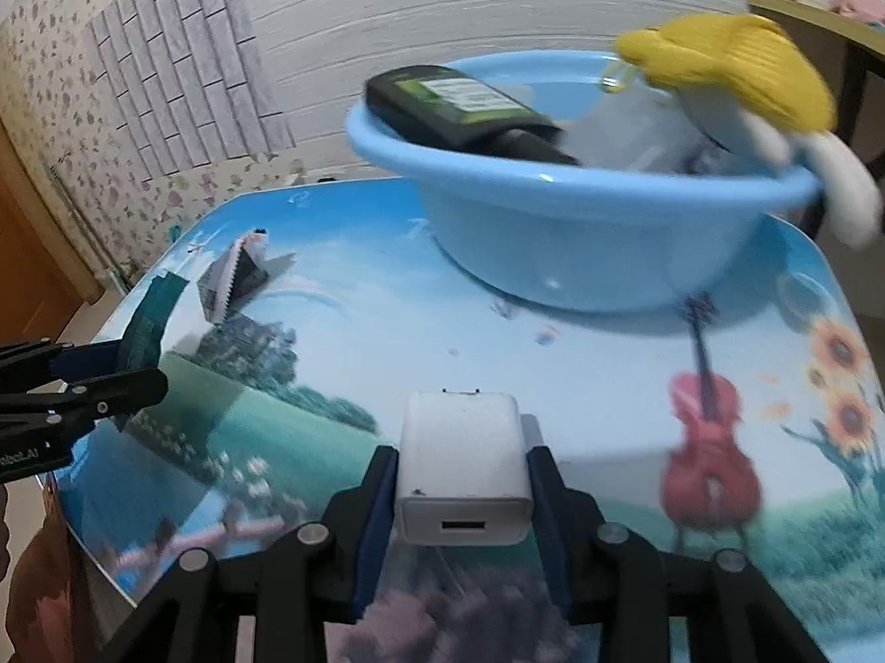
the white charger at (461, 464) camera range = 11.0 cm.
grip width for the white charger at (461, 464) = 3.5 cm.
